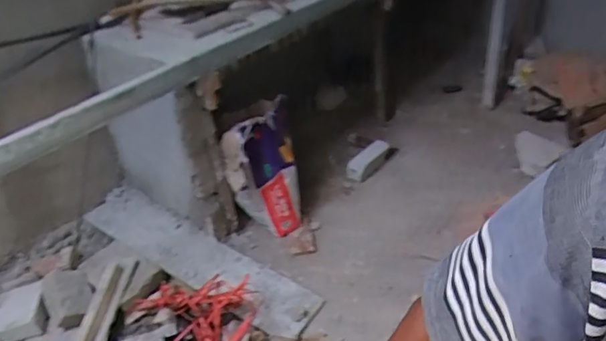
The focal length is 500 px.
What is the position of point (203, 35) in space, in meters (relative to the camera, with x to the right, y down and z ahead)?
(-0.311, -0.422, 1.558)

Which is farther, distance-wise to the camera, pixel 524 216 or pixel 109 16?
pixel 109 16

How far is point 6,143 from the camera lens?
46.90 inches

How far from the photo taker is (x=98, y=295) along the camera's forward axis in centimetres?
171.6

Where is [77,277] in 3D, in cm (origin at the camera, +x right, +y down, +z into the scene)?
(-79.8, 38.1, 176.5)

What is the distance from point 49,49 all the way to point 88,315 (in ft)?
2.868

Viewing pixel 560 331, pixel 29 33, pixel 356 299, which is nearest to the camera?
pixel 560 331

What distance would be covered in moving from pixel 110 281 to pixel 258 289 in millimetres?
519

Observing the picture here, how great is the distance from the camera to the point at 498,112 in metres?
2.706

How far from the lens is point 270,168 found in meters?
1.827

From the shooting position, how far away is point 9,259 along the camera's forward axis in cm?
191.9

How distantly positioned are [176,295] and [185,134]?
54.8cm

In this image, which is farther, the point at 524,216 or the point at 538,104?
the point at 538,104

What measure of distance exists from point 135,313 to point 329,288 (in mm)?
688

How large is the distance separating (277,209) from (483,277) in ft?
5.361

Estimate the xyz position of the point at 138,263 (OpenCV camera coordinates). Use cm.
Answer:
(-60.2, 34.2, 182.6)

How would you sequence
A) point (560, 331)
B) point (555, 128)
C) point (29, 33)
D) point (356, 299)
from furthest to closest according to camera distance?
point (555, 128), point (356, 299), point (29, 33), point (560, 331)

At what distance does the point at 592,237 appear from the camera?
0.231 metres

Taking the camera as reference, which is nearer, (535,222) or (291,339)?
(535,222)

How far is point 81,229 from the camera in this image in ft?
6.387

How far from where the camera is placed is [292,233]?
77.35 inches

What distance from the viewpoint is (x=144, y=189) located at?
2017 millimetres

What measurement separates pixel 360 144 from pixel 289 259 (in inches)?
27.34
